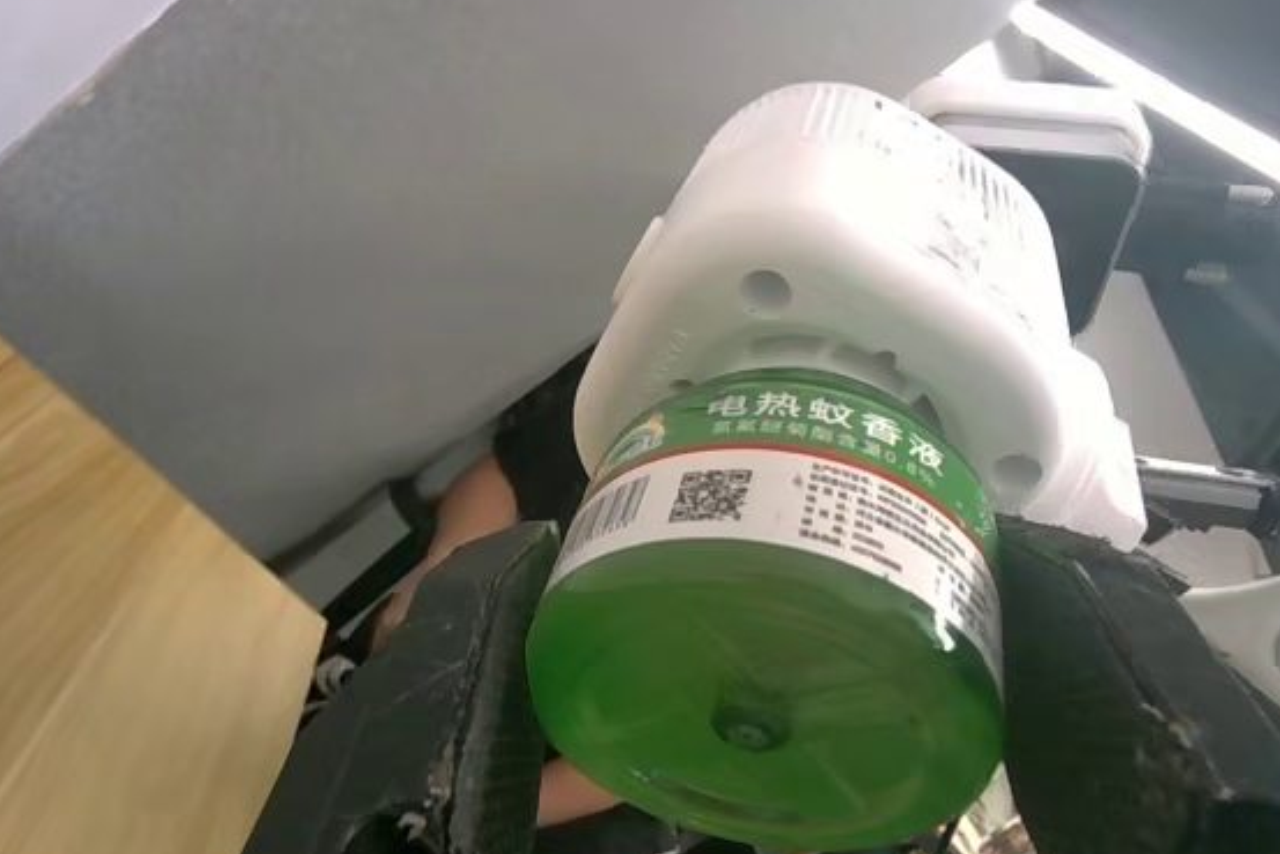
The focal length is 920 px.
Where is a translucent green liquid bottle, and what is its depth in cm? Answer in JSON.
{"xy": [767, 632], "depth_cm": 7.2}
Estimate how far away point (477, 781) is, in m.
0.07
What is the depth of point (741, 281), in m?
0.10
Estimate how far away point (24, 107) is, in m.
0.59
